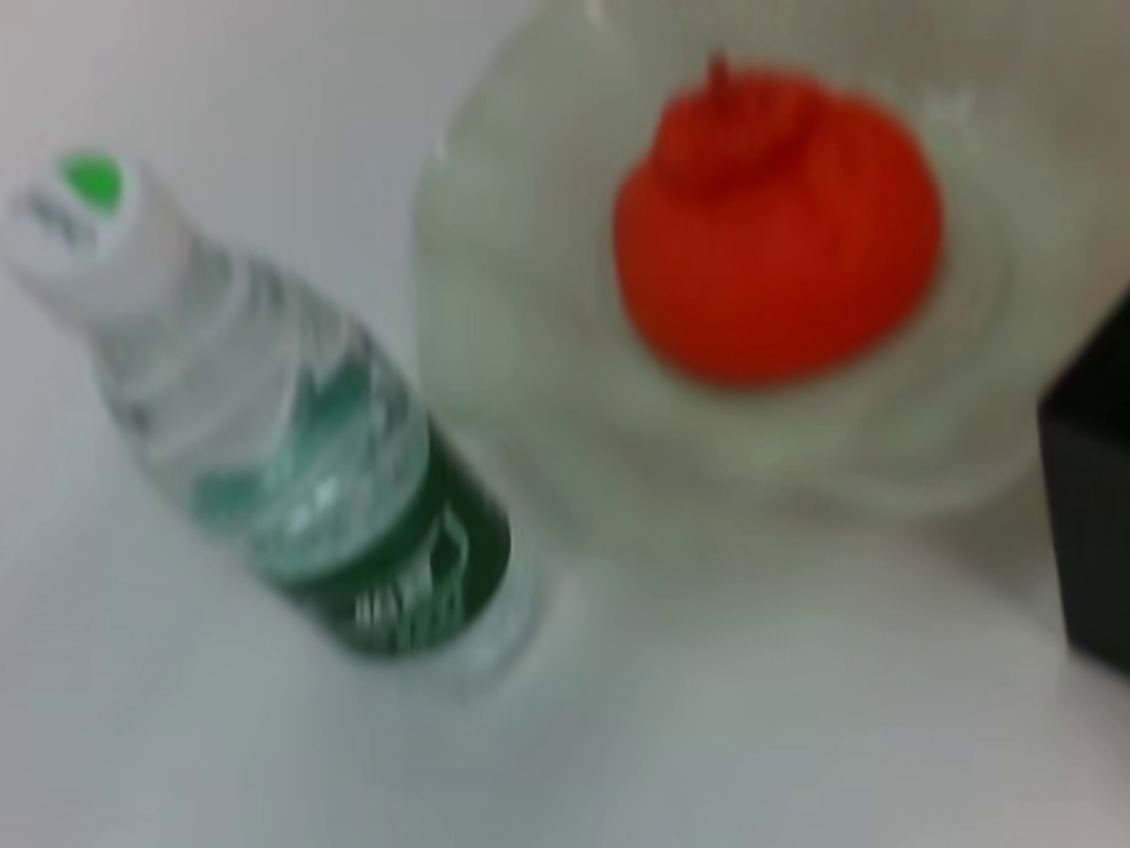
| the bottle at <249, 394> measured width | 5.5 cm |
